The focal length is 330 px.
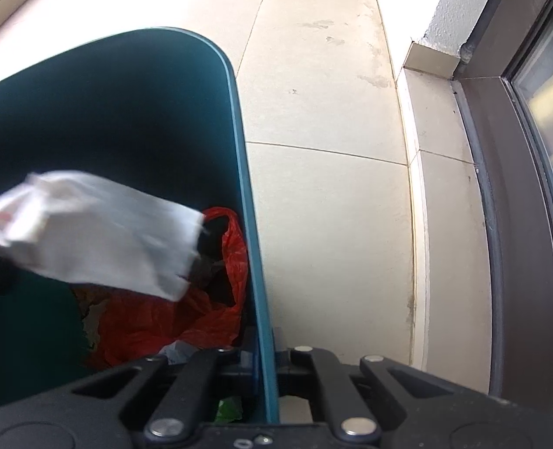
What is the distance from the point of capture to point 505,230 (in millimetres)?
336

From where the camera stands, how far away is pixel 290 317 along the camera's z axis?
14.11 inches

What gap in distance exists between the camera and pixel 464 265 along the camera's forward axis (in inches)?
13.75

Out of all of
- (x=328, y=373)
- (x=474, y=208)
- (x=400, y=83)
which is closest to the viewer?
(x=328, y=373)

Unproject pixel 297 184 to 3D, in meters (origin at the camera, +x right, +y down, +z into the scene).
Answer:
(0.027, -0.053, 0.430)

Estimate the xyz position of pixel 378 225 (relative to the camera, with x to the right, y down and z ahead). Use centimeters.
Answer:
(13.3, 0.0, 40.9)

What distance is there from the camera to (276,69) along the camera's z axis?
52.6 cm

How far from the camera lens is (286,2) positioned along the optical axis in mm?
642

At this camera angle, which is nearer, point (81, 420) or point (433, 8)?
point (81, 420)

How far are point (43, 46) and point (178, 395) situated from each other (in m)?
0.955

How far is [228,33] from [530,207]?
0.604m

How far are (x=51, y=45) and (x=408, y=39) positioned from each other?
82.7 centimetres

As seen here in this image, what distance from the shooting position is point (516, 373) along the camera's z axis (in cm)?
26.1

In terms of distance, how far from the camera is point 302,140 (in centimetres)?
46.1

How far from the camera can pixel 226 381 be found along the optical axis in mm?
86

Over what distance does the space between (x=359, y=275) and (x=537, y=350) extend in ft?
0.776

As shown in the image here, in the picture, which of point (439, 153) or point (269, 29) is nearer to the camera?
point (439, 153)
